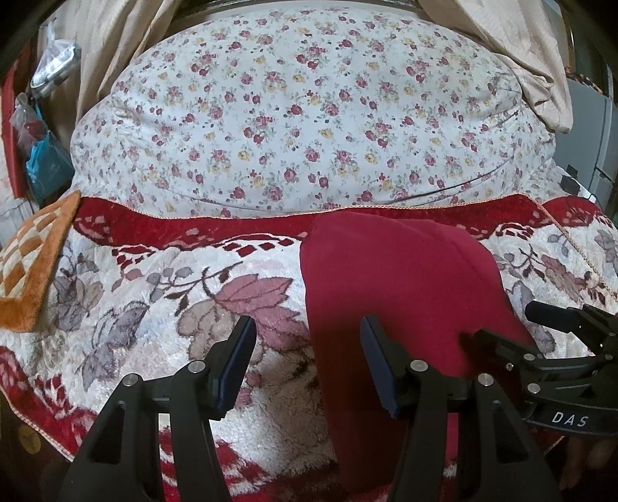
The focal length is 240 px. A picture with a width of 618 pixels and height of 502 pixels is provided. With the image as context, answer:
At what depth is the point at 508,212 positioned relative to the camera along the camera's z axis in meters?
0.41

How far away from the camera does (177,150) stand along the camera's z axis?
43.9 cm

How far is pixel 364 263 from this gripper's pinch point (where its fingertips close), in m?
0.10

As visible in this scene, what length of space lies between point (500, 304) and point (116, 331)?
0.40 m

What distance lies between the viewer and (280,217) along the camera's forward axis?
18.59 inches

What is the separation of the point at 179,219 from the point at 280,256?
29.0cm

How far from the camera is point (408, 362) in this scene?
76mm

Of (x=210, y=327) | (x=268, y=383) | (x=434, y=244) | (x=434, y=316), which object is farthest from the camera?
(x=210, y=327)

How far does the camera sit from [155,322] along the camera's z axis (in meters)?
0.24

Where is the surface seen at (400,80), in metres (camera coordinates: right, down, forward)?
(0.211, -0.412, 0.405)

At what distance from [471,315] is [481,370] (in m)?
0.04

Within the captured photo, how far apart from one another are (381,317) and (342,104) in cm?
45.1

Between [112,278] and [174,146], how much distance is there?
32.1cm

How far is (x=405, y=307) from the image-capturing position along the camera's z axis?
0.558 ft

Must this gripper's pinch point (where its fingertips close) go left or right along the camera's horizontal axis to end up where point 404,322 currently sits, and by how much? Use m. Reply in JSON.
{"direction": "right", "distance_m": 0.071}

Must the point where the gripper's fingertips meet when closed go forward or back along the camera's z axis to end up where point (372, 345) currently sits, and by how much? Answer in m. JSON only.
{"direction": "back", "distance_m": 0.038}

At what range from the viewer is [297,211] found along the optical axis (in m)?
0.48

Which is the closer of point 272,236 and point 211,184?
point 272,236

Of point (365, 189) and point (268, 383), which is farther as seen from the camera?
point (365, 189)

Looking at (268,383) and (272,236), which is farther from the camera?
(272,236)

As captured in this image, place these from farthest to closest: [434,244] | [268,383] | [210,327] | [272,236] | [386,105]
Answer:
[386,105], [272,236], [210,327], [434,244], [268,383]

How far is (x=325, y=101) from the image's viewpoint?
0.42 m

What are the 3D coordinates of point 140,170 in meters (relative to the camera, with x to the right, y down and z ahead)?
(-0.404, -0.214, 0.436)

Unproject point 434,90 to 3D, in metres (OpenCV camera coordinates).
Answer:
(0.305, -0.410, 0.410)

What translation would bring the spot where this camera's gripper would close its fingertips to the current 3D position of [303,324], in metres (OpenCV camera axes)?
(-0.005, 0.031, 0.104)

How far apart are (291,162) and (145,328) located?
0.39m

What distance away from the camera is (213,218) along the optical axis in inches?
18.20
